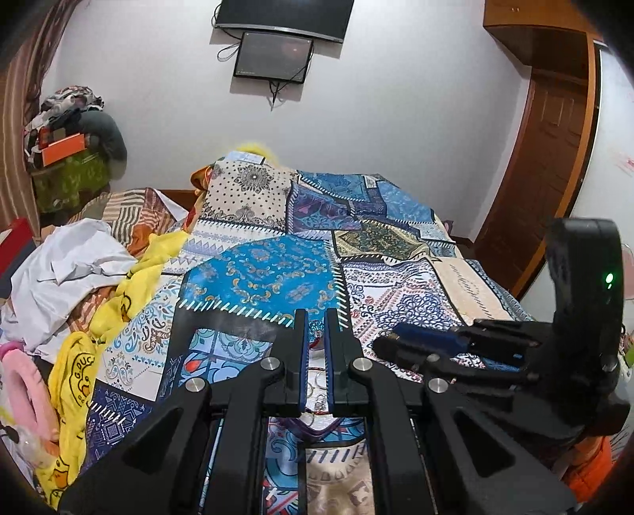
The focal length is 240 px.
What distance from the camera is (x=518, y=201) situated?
1496mm

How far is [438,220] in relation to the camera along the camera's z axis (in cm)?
83.9

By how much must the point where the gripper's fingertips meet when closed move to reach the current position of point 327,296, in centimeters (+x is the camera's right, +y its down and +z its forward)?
(1.4, 2.4, 21.2)

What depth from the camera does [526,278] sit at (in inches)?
39.57

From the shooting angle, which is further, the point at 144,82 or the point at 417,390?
the point at 144,82

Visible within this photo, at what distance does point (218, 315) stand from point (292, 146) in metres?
1.365

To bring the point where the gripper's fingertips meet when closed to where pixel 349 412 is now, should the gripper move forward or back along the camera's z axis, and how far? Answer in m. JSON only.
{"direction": "back", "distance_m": 0.064}

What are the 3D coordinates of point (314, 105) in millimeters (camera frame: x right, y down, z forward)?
(-21, -902, 1268)

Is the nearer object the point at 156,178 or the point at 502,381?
the point at 502,381

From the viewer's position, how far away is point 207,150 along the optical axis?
1.296m

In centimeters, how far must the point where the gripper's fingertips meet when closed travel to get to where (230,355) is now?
16.0

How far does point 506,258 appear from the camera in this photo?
160.4 centimetres

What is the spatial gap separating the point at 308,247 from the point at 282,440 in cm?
36.1

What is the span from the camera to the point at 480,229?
2011 millimetres

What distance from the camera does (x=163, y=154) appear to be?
122.4cm

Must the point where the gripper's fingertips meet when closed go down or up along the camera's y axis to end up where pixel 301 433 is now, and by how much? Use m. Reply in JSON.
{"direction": "down", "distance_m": 0.121}

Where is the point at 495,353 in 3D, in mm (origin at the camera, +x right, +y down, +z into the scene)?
(129, 71, 131)

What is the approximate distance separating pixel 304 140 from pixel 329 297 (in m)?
1.313

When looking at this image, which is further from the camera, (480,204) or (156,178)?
(480,204)

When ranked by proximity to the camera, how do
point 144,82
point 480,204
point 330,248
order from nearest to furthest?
point 330,248
point 144,82
point 480,204

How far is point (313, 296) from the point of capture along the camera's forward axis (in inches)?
13.34

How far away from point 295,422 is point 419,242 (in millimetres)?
537

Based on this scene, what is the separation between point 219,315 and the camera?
10.45 inches

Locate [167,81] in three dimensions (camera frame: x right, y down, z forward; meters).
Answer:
(-0.900, -1.038, 0.957)

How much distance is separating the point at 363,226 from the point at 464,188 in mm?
1773

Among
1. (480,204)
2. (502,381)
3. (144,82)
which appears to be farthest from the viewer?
(480,204)

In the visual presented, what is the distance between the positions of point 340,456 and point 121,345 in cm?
28.4
